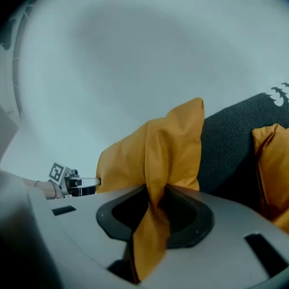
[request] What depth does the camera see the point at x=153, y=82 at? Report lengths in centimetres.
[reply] ~18.6 centimetres
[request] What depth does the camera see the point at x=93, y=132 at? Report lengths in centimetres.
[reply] ~37.4 centimetres
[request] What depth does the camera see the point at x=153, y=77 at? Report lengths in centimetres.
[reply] ~17.8 centimetres
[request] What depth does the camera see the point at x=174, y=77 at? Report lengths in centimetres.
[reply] ~16.4 centimetres
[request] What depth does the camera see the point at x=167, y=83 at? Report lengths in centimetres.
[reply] ~17.7 centimetres
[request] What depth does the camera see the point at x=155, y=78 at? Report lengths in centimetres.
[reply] ~17.8 centimetres
